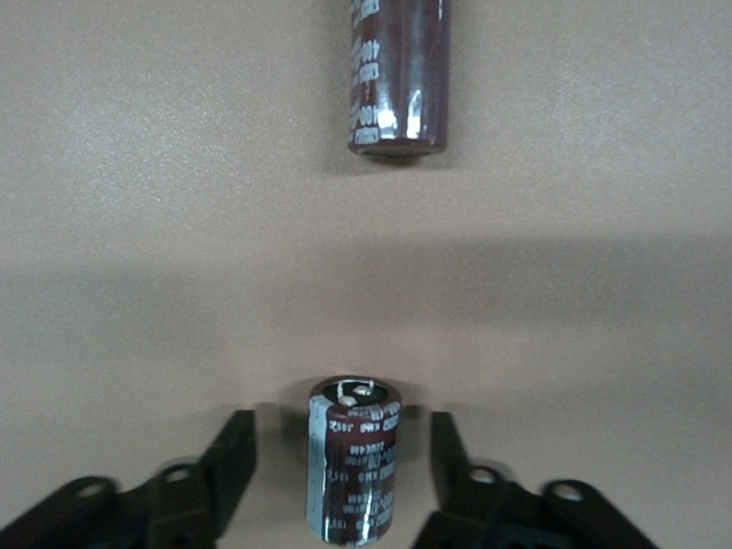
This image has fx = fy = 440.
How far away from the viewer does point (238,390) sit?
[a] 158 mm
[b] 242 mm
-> a
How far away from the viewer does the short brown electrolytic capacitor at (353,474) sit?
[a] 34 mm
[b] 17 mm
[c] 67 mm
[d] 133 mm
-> d
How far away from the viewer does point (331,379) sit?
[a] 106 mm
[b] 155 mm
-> b
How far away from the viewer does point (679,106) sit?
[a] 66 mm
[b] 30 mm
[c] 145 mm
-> c
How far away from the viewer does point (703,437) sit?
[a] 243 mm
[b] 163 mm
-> b
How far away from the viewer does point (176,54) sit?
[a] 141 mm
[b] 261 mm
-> a
